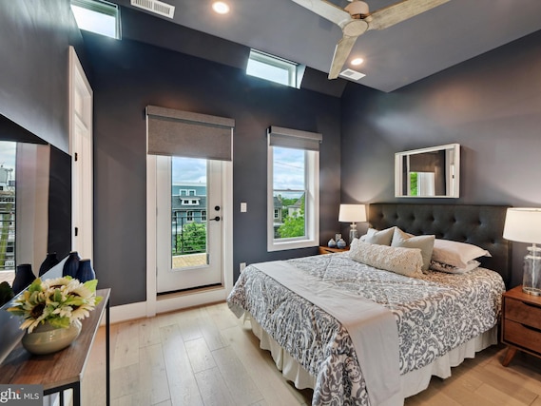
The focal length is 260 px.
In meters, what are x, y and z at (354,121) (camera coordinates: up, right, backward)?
(1.25, 1.29, -3.96)

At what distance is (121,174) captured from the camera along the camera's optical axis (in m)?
2.86

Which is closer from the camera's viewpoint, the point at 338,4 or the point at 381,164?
the point at 338,4

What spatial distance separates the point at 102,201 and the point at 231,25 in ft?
7.01

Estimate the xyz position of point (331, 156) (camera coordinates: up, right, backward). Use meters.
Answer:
(0.74, 0.98, -4.13)

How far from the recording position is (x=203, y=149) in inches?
124

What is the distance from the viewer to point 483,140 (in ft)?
8.22

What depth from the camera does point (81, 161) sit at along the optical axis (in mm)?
2574

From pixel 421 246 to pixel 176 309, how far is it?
274 centimetres

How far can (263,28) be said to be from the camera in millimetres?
2337

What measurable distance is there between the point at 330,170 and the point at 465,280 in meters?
2.42

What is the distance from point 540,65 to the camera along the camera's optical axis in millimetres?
2153

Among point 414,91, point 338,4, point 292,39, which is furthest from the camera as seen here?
point 414,91

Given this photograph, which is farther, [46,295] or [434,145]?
[434,145]

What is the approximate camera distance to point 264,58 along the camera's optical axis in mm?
3636

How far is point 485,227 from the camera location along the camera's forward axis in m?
2.42

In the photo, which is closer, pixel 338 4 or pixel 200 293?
pixel 338 4

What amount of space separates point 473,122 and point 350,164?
167 centimetres

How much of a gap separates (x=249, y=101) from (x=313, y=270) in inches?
92.5

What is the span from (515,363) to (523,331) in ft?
1.12

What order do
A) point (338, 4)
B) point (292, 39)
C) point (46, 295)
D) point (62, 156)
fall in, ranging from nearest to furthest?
point (46, 295), point (62, 156), point (338, 4), point (292, 39)

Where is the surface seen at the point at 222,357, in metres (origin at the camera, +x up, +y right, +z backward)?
(-1.27, -0.39, -2.17)

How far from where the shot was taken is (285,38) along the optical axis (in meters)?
2.48
